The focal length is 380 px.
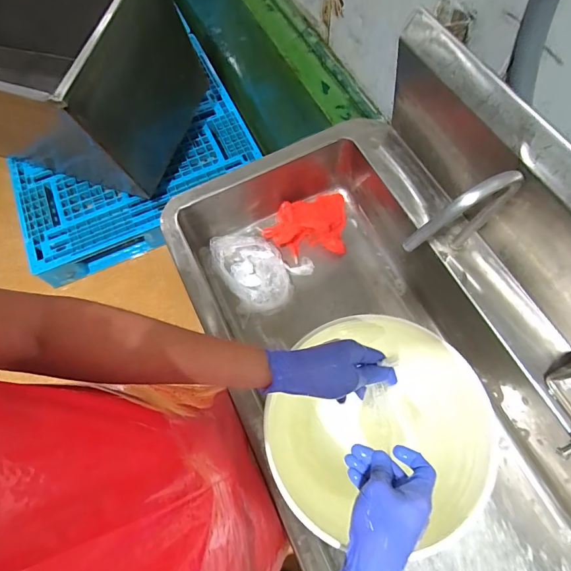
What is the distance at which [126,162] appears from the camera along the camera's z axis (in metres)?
1.441

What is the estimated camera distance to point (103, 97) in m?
1.145

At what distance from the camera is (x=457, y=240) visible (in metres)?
0.703

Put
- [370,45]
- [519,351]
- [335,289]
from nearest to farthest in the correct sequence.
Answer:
[519,351]
[335,289]
[370,45]

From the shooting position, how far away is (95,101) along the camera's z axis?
1137mm

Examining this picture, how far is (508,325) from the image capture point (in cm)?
66.4

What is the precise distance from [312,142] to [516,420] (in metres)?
0.722

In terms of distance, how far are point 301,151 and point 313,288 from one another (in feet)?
1.037

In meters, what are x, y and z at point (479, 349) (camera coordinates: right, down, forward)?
(0.424, 0.141, 0.834)

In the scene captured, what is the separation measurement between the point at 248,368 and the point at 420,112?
0.632 metres

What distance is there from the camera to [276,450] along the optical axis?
764mm

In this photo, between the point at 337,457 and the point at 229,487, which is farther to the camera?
the point at 337,457

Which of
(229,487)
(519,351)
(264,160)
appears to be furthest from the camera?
(264,160)

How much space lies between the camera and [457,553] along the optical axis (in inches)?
27.27

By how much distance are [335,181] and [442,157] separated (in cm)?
30.5

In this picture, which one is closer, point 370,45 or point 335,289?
point 335,289

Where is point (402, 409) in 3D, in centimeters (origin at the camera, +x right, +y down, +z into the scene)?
(23.2, 24.6, 75.3)

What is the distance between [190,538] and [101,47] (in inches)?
51.90

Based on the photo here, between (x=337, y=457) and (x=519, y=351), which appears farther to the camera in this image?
(x=337, y=457)

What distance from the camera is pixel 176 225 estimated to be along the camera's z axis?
801 mm

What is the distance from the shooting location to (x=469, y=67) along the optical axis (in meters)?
0.565

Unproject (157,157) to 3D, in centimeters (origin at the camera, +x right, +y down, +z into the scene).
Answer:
(-50.1, -49.8, 146.6)

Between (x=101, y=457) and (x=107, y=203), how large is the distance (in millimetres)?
1687
